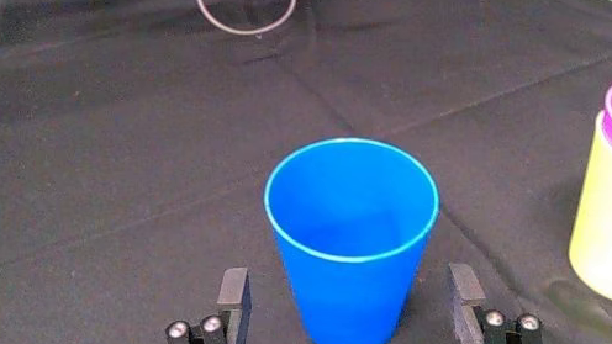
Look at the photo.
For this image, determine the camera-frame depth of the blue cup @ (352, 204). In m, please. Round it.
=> 0.22 m from the camera.
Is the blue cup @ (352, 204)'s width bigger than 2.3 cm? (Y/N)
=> Y.
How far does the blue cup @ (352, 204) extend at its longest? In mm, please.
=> 86 mm, roughly.
